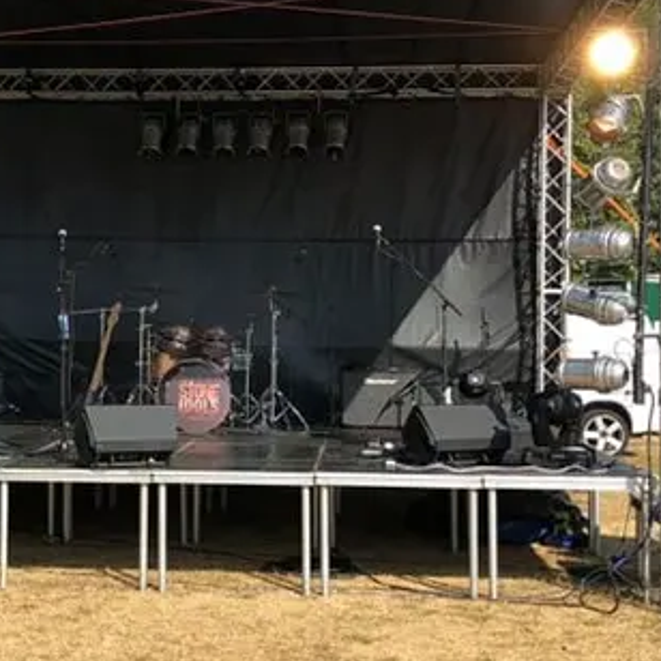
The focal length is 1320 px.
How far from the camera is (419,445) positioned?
7.96 metres

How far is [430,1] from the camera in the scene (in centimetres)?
975

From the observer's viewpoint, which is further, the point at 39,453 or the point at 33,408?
the point at 33,408

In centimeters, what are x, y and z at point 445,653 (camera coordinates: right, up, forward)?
(53, -152, 648)

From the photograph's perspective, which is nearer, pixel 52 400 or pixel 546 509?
pixel 546 509

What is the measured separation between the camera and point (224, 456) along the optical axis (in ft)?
27.7

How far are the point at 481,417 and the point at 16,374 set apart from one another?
18.0 feet

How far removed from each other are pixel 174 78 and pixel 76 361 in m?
2.77

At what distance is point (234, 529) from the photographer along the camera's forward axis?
1003cm

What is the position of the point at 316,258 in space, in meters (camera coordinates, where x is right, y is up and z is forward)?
(-0.13, 0.66, 12.10)

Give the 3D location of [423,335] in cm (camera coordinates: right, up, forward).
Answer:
(82, -4, 1210)

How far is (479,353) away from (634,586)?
425cm

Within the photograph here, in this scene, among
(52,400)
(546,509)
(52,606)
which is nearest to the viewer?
(52,606)

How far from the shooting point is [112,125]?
12089 mm

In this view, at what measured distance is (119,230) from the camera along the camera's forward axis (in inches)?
474

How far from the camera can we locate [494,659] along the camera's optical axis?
21.0 feet

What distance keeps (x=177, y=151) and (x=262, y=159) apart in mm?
794

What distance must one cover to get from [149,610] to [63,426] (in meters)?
3.75

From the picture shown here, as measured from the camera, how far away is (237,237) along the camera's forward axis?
39.6 feet

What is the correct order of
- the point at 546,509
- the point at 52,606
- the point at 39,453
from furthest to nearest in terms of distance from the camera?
the point at 546,509 > the point at 39,453 > the point at 52,606

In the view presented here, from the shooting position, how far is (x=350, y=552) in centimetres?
917

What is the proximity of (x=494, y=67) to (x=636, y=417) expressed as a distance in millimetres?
4512
